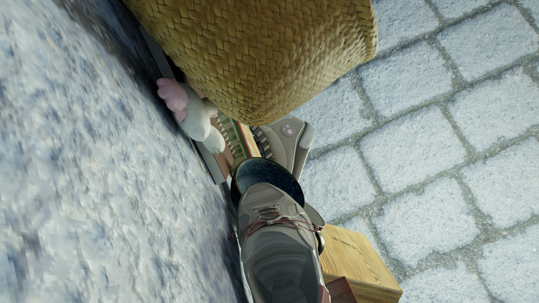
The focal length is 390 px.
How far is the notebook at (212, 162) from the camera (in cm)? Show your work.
Opposite edges: (141, 25), (218, 183)
Physical size ≈ 25.0 cm
Size in pixels = √((218 − 141)² + (183 − 25)²) = 176 px
Distance from the camera = focal length × physical size / size in pixels = 390 × 25.0 / 176 = 55.4 cm
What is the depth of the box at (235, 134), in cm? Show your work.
Opposite edges: (205, 97), (232, 170)
Physical size ≈ 14.7 cm
Size in pixels = √((232 − 205)² + (170 − 97)²) = 78 px
Distance from the camera = focal length × physical size / size in pixels = 390 × 14.7 / 78 = 73.5 cm
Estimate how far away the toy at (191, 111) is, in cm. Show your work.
Opposite edges: (157, 90), (224, 140)
Physical size ≈ 9.3 cm
Size in pixels = √((224 − 157)² + (140 − 90)²) = 84 px
Distance from the camera = focal length × physical size / size in pixels = 390 × 9.3 / 84 = 43.2 cm
